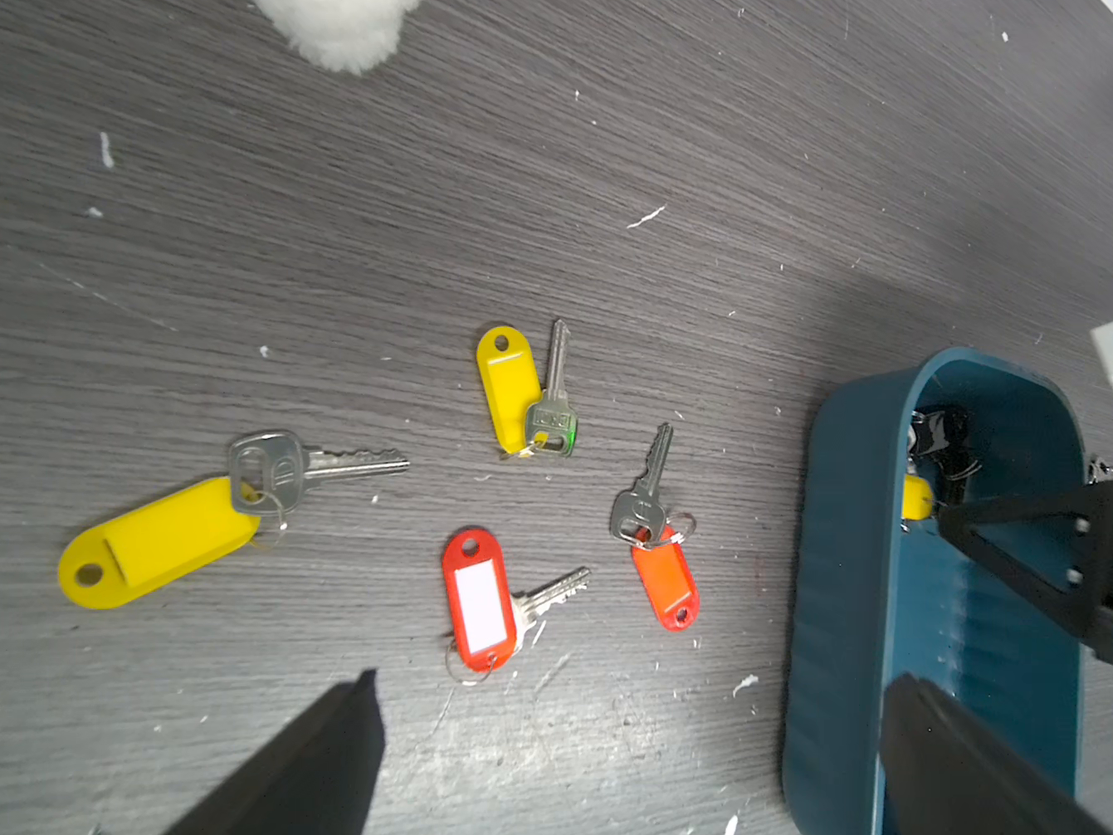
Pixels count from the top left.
Prompt: If the yellow-tagged key @ (x=183, y=531) is struck on the side facing toward the red-tagged key @ (x=665, y=569), which way does it get knocked from the camera's view, right or left? Answer in JSON.
Response: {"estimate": "left"}

Prompt: If x were measured leftward from the right edge, which of the yellow-tagged key @ (x=183, y=531) and the image centre would have the higher x, the object or the centre? Answer in JSON.
Response: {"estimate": "the object"}

